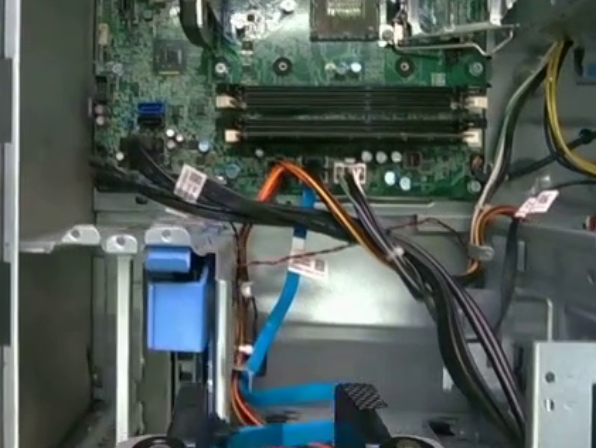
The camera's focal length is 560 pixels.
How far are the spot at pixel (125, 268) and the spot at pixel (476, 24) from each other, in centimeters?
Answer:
24.7 cm
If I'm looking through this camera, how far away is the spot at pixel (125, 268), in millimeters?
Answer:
218 mm
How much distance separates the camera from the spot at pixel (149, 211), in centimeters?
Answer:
36.3 cm
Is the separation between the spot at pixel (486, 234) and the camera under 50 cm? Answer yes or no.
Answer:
yes
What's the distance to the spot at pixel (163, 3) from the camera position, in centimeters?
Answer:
34.5 cm
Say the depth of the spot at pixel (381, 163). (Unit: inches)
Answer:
13.9 in
